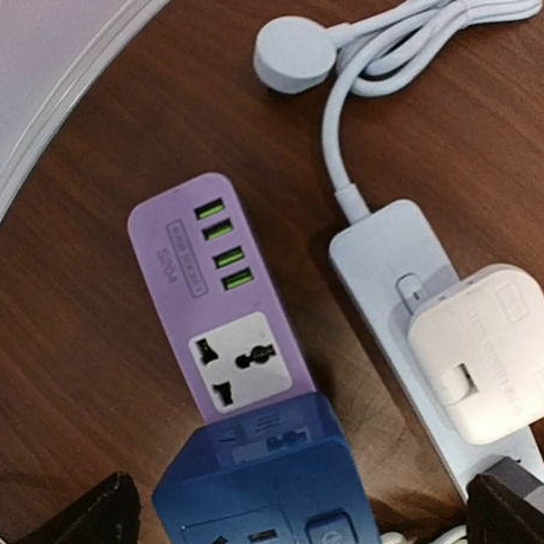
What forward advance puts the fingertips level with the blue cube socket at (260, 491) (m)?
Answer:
About 0.005 m.
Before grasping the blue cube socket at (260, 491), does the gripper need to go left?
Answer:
Yes.
